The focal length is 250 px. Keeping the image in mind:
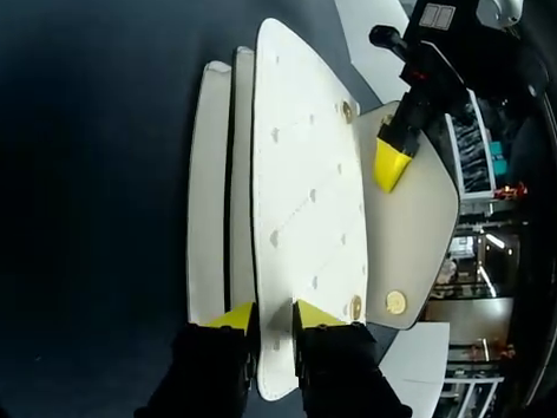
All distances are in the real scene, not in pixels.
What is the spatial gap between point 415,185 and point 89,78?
223 mm

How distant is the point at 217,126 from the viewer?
0.147 meters

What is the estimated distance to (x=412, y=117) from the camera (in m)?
0.155

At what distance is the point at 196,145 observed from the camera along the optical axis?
5.55 inches

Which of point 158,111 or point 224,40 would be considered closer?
point 158,111

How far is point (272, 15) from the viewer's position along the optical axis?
0.220 metres

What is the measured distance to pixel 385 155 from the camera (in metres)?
0.178

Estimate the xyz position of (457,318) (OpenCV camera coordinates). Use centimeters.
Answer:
(252.0, 153.1, 261.0)

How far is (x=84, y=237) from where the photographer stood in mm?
88

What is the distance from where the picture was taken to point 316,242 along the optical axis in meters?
0.142

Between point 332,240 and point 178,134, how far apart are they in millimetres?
114

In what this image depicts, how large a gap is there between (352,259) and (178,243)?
0.386 feet

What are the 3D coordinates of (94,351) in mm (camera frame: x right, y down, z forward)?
(-88, 69, 81)

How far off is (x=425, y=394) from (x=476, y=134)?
2.500 meters

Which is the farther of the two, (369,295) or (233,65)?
(369,295)

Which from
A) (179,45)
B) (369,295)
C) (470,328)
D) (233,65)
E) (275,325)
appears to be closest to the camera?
(275,325)

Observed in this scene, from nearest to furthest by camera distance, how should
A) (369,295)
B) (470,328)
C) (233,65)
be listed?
(233,65) → (369,295) → (470,328)

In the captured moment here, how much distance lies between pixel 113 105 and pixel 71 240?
0.231ft

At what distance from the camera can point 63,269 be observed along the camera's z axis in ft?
0.255

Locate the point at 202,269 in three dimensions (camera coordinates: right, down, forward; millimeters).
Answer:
(-42, 34, 133)

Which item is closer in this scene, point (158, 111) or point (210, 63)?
point (158, 111)

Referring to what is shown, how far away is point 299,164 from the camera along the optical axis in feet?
0.445

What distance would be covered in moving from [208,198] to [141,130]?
0.055 meters
